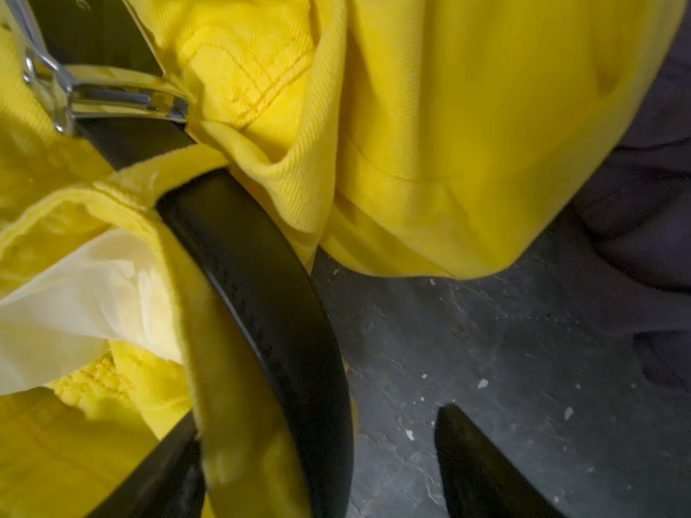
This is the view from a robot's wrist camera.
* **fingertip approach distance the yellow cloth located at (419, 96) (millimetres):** 51
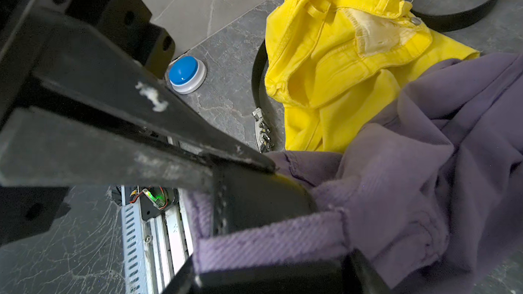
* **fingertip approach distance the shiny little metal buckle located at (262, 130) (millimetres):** 319
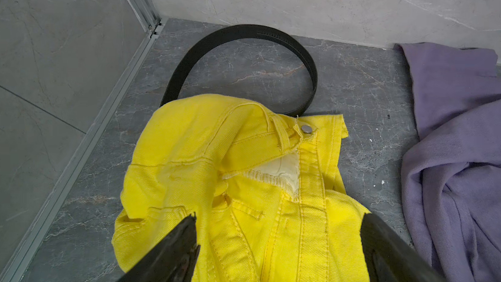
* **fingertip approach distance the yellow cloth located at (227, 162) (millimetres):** 122
